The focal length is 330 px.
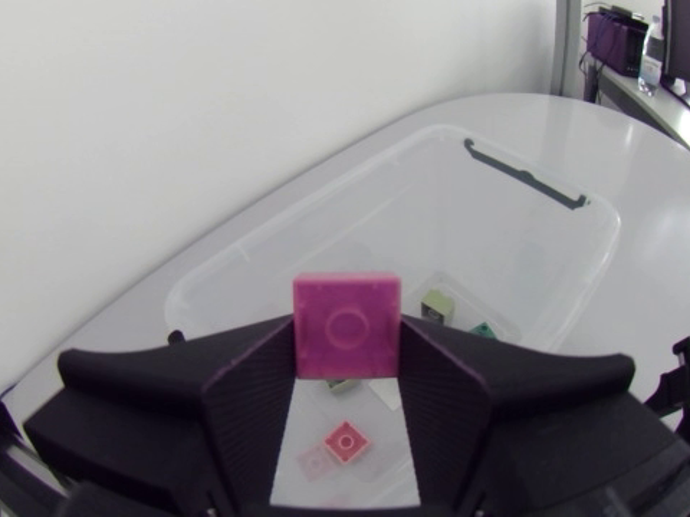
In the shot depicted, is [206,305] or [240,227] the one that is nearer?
[206,305]

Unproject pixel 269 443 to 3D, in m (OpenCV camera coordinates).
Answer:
(-0.019, 0.047, 0.071)

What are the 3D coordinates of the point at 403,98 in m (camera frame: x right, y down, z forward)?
(0.126, -0.343, 0.632)

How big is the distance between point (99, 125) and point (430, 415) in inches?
18.57

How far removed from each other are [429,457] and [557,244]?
0.25 m

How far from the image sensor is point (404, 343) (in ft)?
0.30

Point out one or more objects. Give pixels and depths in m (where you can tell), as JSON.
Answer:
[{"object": "magenta duplo brick", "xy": [348, 323], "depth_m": 0.094}, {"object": "clear container", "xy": [259, 252]}]

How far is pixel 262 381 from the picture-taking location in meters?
0.07

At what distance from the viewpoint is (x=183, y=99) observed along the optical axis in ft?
1.23

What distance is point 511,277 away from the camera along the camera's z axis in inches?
14.01

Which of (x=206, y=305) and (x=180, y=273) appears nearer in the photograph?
(x=206, y=305)

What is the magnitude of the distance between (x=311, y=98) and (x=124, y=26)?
33.2 centimetres

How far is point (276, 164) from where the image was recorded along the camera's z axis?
1.763 ft

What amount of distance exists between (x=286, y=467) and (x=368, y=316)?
0.27 m

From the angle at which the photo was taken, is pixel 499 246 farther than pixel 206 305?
Yes

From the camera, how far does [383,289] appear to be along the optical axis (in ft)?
0.31

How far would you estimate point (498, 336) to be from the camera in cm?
31.4

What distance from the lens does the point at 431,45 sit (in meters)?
0.59
